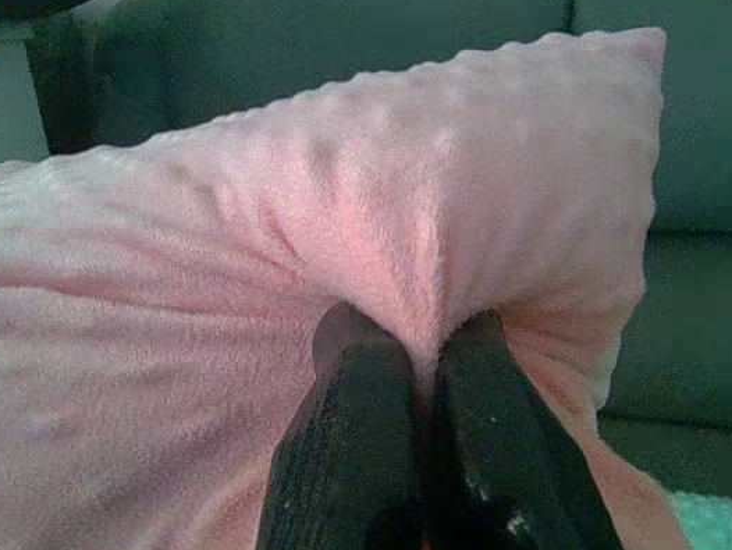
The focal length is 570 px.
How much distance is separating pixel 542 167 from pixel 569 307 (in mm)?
31

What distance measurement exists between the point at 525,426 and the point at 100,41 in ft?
3.298

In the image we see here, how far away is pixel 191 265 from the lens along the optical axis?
11.6cm

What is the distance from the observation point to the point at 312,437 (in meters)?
0.064

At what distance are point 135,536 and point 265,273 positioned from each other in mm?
52

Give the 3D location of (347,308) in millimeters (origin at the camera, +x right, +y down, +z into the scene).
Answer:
(-3, 6, 96)

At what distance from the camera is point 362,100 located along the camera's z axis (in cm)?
11.7

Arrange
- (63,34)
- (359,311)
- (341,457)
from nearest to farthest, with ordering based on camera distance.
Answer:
(341,457) → (359,311) → (63,34)

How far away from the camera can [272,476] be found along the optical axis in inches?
2.52

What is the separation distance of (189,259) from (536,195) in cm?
7.0

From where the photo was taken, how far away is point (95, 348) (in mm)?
112

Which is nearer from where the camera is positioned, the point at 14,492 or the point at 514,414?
the point at 514,414

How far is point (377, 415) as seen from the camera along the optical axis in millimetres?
65

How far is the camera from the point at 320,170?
100 mm

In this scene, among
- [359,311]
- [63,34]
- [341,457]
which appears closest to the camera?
[341,457]

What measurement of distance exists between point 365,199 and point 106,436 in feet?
0.209

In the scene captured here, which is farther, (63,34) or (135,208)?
(63,34)

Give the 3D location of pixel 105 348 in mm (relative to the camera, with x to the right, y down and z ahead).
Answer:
(-53, 15, 112)

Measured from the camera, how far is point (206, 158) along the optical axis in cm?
12.8

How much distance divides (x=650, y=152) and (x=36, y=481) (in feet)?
0.486

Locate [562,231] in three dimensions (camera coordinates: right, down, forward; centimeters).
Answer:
(3.7, -0.8, 10.7)

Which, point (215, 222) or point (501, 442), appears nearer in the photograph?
point (501, 442)

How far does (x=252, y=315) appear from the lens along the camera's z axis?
11.3cm
